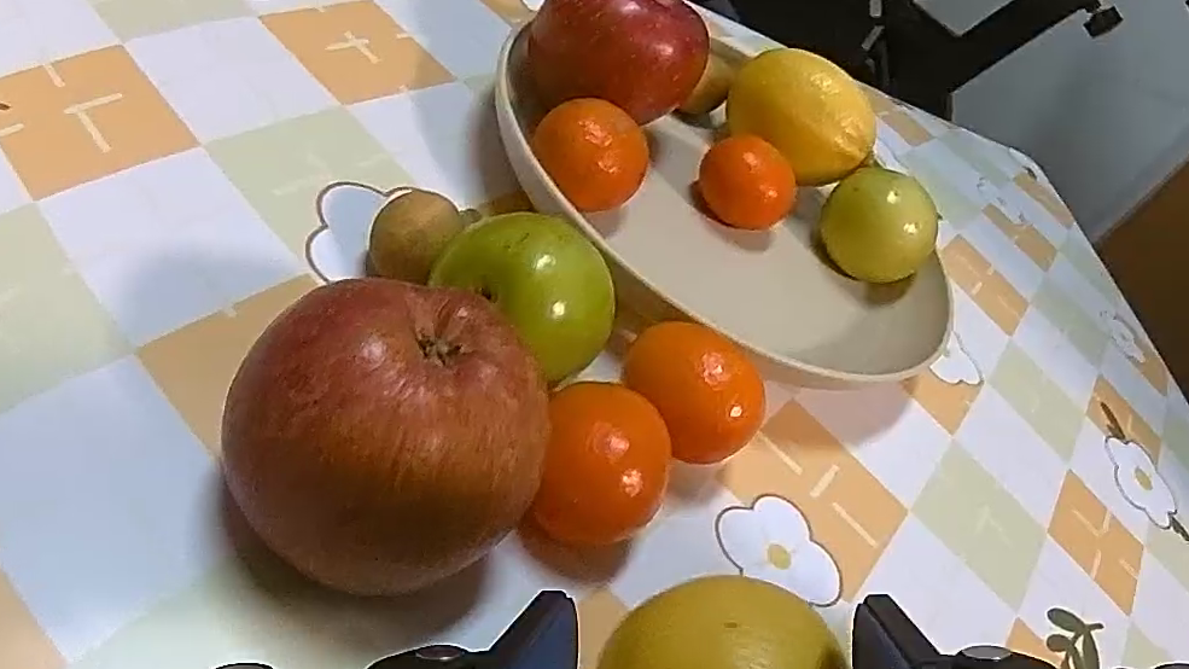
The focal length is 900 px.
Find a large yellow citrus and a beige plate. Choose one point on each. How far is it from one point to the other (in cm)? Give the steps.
Large yellow citrus: pixel (793, 99), depth ≈ 34.0 cm
Beige plate: pixel (767, 290), depth ≈ 32.1 cm
Offset in the image plane ≈ 8.0 cm
Depth offset = 34.0 - 32.1 = 1.9 cm
Distance = sqrt(offset in the image plane^2 + depth offset^2) = sqrt(8.0^2 + 1.9^2) = 8.2 cm
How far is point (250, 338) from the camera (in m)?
0.193
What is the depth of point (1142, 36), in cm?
122.7
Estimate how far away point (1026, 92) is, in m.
1.368
